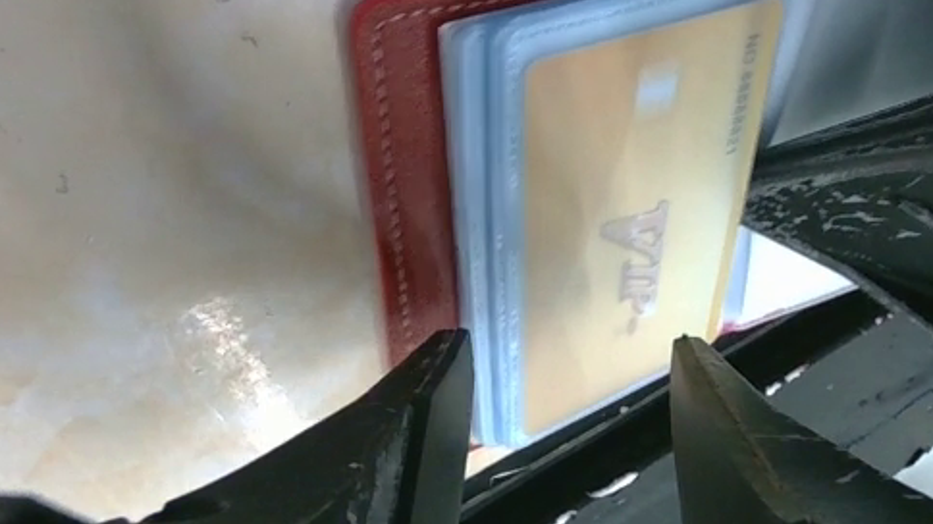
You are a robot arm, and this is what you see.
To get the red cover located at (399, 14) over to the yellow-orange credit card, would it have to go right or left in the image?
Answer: Right.
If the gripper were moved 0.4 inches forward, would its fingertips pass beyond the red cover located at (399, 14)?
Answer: No.
